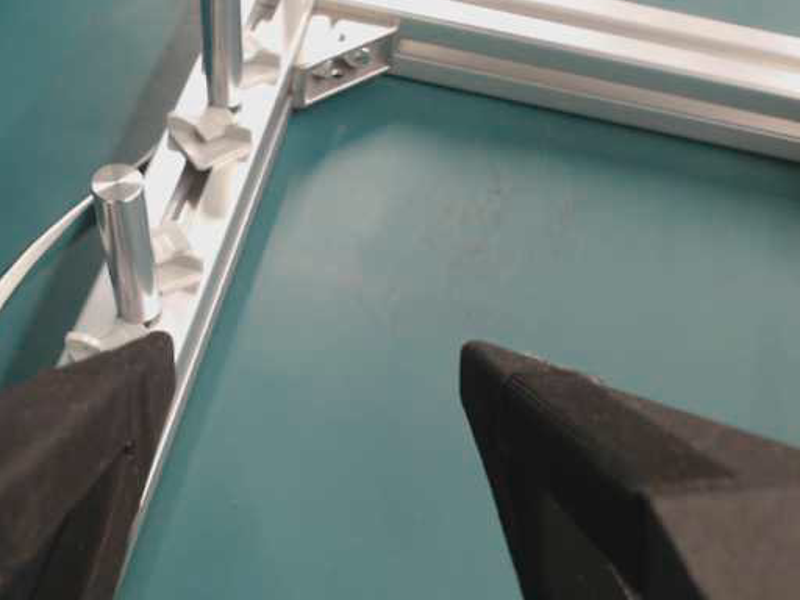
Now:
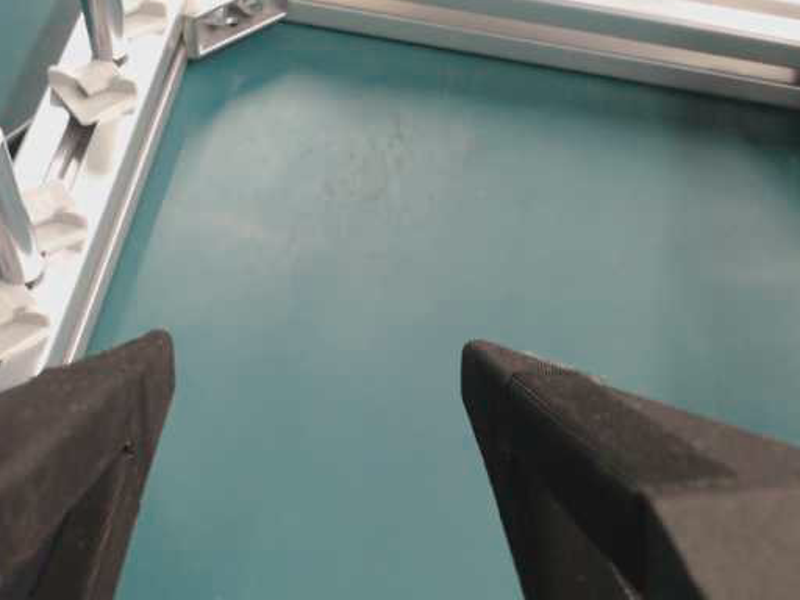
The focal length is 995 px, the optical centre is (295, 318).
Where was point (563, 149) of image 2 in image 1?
[658, 210]
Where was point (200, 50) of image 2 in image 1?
[306, 100]
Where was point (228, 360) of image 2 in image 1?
[329, 404]
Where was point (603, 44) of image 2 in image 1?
[701, 109]
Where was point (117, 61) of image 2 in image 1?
[232, 109]
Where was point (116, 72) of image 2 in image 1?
[232, 120]
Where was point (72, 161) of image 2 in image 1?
[186, 204]
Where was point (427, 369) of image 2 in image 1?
hidden
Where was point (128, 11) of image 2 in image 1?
[245, 61]
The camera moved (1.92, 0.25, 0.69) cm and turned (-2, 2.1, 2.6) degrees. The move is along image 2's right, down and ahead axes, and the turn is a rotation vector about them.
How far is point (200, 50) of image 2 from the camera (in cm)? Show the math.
Same point in image 1: (306, 100)
Lens distortion: small
Corrected for the turn = (306, 100) rotated by (2, -2.1, -2.6) degrees = (259, 64)
Parallax in x = 259 − 200 = 59 px
Pixels from centre = 259 − 295 = -36 px
Depth = (focal length × move right − pixels from centre × move ahead) / parallax = (995 × 1.92 − (-36) × 0.69) / 59 = (1910.4 − (-24.84)) / 59 = 1935.24 / 59 = 32.8 cm
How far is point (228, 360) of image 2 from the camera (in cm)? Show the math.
Same point in image 1: (329, 404)
Lens distortion: small
Corrected for the turn = (329, 404) rotated by (2, -2.1, -2.6) degrees = (296, 368)
Parallax in x = 296 − 228 = 68 px
Pixels from centre = 296 − 295 = 1 px
Depth = (focal length × move right − pixels from centre × move ahead) / parallax = (995 × 1.92 − 1 × 0.69) / 68 = (1910.4 − 0.69) / 68 = 1909.71 / 68 = 28.1 cm
